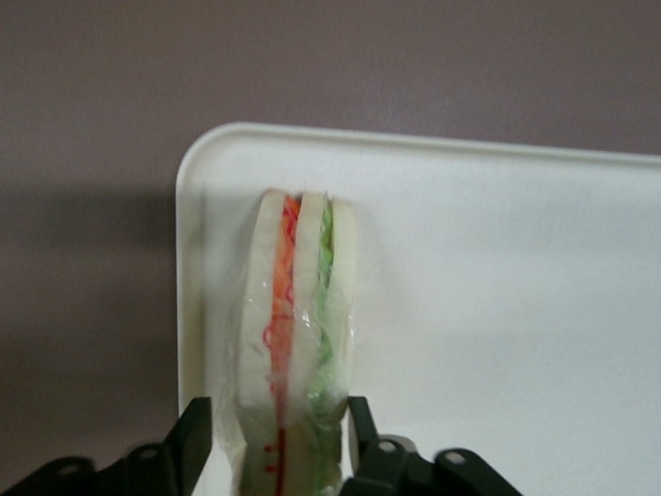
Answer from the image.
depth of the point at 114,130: 200 mm
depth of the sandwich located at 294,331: 144 mm
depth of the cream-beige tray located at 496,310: 241 mm
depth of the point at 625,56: 227 mm
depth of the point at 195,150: 204 mm
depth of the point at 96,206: 205 mm
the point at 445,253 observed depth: 231 mm
